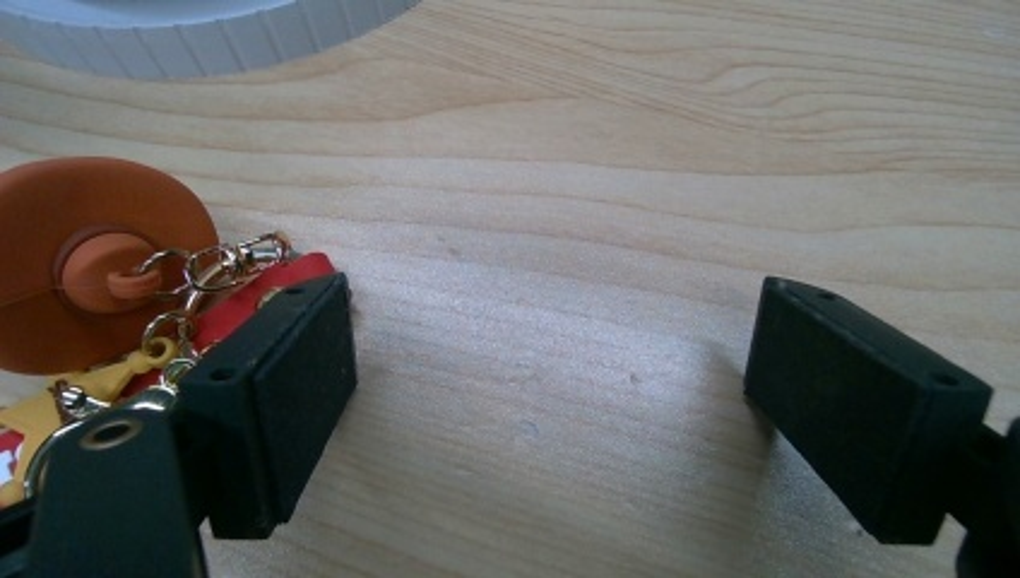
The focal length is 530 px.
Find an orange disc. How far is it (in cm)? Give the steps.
Pixel: (85, 256)
Endpoints: (109, 160), (109, 357)
Span in the image = 357 − 160 = 197 px
Actual span ≈ 3.4 cm
Depth = focal length × actual span / span in the image = 530 × 3.4 / 197 = 9.1 cm
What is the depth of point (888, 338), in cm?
6.8
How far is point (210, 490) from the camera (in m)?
0.062
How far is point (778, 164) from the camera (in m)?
0.127
